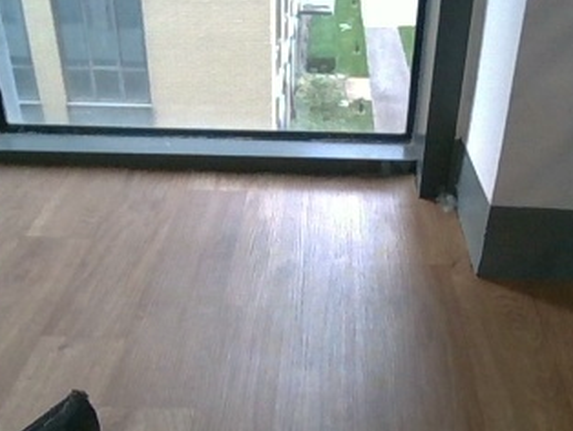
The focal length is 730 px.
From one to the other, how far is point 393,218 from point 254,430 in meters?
0.516

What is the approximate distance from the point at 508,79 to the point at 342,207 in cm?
39.7

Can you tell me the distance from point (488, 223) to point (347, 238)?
230 mm

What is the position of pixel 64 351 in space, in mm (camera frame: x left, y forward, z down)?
(269, 891, 166)

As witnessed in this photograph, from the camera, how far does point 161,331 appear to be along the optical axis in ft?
3.028

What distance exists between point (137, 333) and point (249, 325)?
14.0cm

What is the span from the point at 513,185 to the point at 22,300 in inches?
26.50

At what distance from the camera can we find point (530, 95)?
88.8 cm

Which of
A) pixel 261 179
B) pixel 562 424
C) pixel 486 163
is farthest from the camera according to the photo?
pixel 261 179

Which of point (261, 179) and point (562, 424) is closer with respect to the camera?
point (562, 424)

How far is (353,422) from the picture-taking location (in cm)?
77.5

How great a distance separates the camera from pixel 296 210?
1204 mm

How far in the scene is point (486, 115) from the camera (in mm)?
1031

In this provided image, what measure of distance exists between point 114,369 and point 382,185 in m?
0.616

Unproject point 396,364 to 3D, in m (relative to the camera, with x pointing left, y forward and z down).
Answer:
(-0.133, 0.859, 0.179)

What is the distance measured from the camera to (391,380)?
833 millimetres

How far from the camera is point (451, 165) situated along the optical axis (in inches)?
47.46

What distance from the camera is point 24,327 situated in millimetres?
937

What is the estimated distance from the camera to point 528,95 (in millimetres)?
888

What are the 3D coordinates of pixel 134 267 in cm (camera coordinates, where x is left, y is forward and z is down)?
(21.7, 105.5, 7.6)

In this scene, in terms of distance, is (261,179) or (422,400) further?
(261,179)

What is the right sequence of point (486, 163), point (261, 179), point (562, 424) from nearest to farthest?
point (562, 424) < point (486, 163) < point (261, 179)
